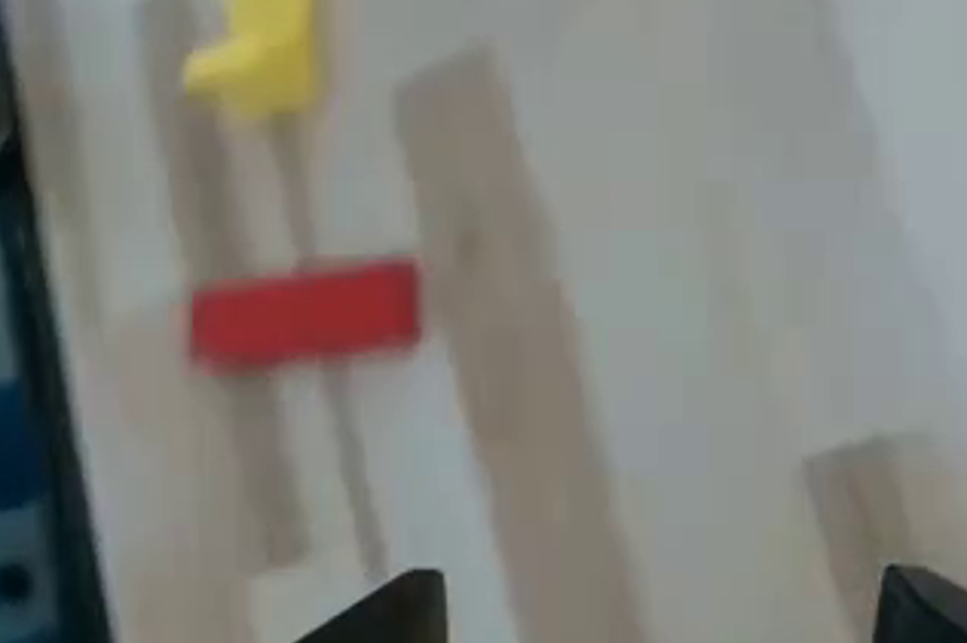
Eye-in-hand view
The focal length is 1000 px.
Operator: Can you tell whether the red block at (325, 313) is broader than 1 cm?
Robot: Yes
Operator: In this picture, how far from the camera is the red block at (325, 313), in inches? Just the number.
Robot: 12.0
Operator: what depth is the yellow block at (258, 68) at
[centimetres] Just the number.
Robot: 30.5
